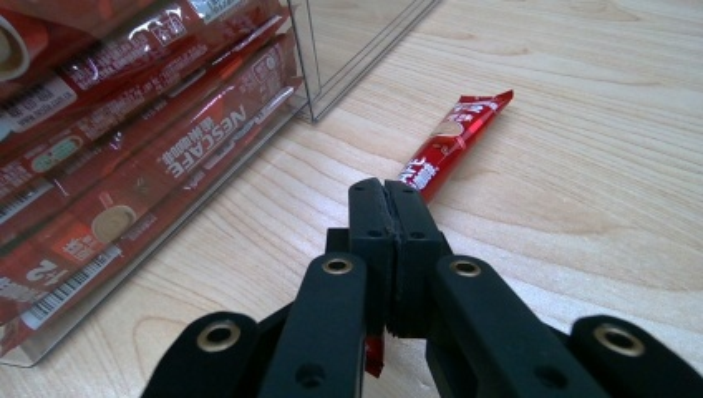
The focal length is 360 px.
If I'm looking through this camera, how far away is the surface at (x=599, y=244) (centimetres)?
About 13.2 centimeters.
Please determine how far apart the surface at (x=302, y=165) and the surface at (x=196, y=247) are. Answer in centimetres.
About 5.7 centimeters.
For this photo, is the surface at (x=259, y=160) or the surface at (x=176, y=166) closer to the camera?
The surface at (x=176, y=166).
